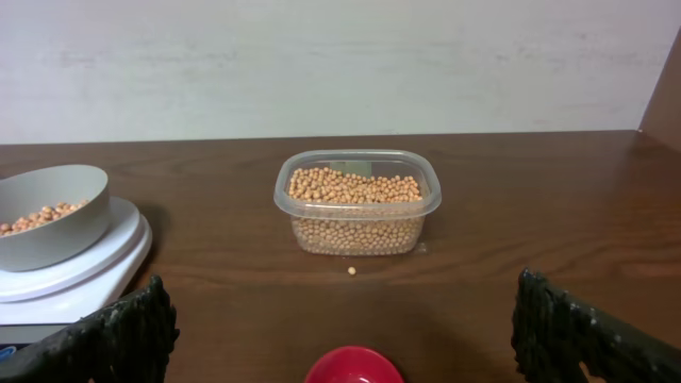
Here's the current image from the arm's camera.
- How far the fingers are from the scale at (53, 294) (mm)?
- 309 mm.
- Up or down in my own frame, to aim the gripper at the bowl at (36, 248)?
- Down.
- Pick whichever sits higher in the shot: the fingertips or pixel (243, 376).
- The fingertips.
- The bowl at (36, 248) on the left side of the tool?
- Yes.
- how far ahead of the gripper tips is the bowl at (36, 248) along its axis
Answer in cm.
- 15.1 cm.
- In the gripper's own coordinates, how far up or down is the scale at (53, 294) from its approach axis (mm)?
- Down 127 mm.
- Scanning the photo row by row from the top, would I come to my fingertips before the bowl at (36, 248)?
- No.
